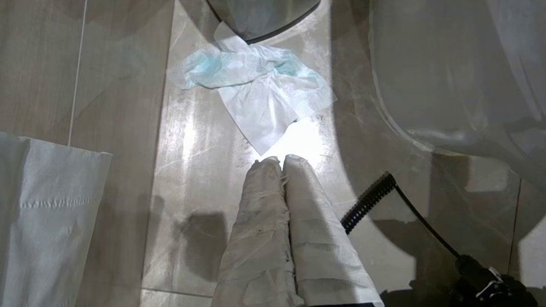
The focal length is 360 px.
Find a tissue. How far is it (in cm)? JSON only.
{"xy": [274, 91], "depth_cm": 60.4}
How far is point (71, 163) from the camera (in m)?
0.158
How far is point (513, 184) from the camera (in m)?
0.613
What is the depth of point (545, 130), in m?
0.243
